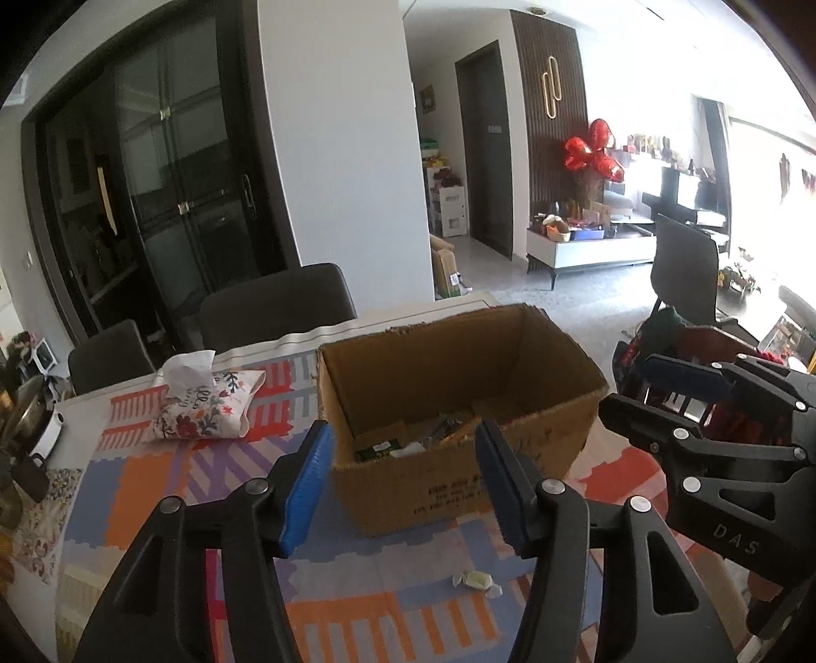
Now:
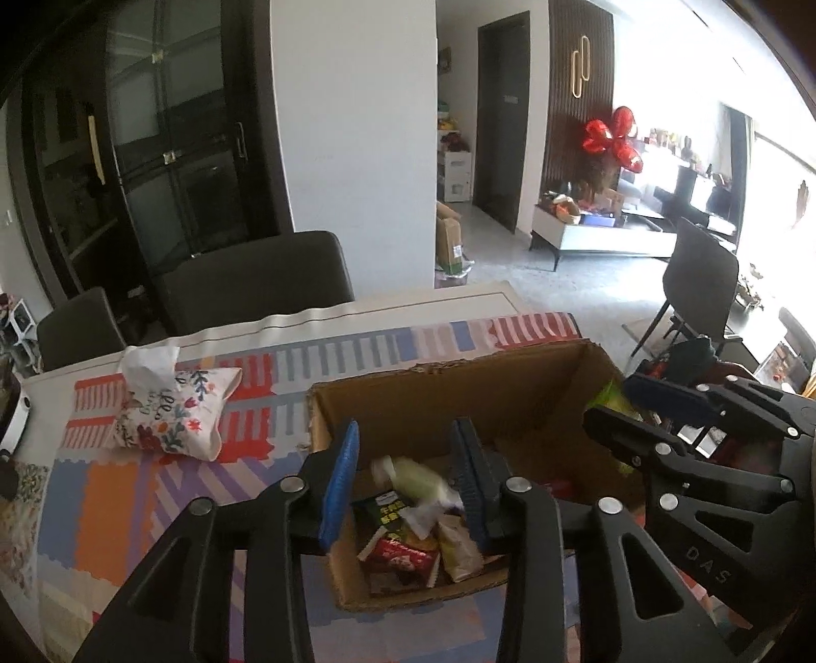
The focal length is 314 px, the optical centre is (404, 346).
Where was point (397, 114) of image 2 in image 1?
[385, 157]
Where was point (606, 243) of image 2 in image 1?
[599, 255]
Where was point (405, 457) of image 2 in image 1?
[397, 420]
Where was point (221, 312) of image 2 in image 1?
[244, 335]
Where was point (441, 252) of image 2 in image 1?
[439, 282]
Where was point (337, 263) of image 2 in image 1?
[340, 289]
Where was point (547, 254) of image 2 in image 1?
[544, 274]
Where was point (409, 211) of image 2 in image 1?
[405, 246]
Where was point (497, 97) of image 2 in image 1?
[481, 128]
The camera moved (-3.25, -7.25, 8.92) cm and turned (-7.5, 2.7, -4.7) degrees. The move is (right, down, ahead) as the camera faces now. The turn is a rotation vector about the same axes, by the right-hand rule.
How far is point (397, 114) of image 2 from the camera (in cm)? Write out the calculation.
In image 1: (385, 157)
Lens distortion: too large to triangulate
Depth by eye ≈ 92.1 cm
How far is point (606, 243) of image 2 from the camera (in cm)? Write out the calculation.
In image 1: (599, 255)
Lens distortion: too large to triangulate
Depth by eye ≈ 195.8 cm
